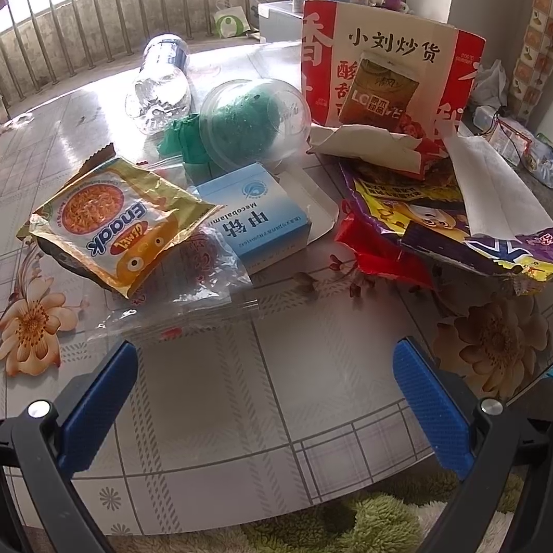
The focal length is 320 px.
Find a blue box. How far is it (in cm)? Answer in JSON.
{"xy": [259, 214], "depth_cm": 20.7}
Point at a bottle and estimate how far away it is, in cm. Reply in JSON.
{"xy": [160, 79], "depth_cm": 27.8}
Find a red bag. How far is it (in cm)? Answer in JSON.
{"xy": [444, 74], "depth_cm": 22.9}
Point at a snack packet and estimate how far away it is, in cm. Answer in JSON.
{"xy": [119, 220], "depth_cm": 18.2}
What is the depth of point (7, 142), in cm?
35.8
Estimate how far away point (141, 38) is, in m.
1.77
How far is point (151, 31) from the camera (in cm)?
175.3
